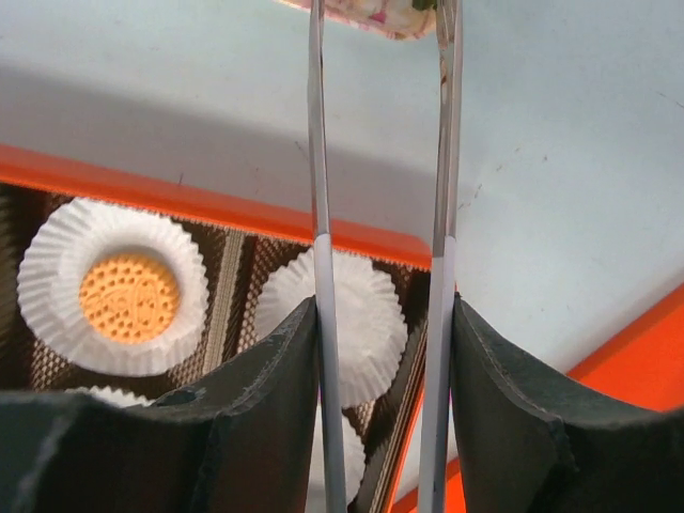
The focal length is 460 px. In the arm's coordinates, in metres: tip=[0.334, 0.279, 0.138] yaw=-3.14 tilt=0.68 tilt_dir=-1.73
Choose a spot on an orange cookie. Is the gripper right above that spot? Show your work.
Orange cookie: at (130, 289)
Where the gripper would land: (368, 263)
Error right in the image: about -0.121 m
Error up in the image: about -0.021 m
Image right, in the arm's axes = (cos(yaw), sin(yaw)) = (cos(-3.14), sin(-3.14)) = (-1.000, -0.002)
Image up, in the arm's axes = (-sin(yaw), cos(yaw)) = (0.002, -1.000)
Move = error right * image right + error up * image up = -0.121 * (-1.000, -0.002) + (-0.021) * (0.002, -1.000) = (0.121, 0.021) m
Target = tip + move = (0.334, 0.279) + (0.121, 0.021) = (0.455, 0.300) m
Length of the move = sqrt(0.121^2 + 0.021^2) = 0.123 m
Lined up (within 0.02 m)? 0.123 >= 0.02, so no
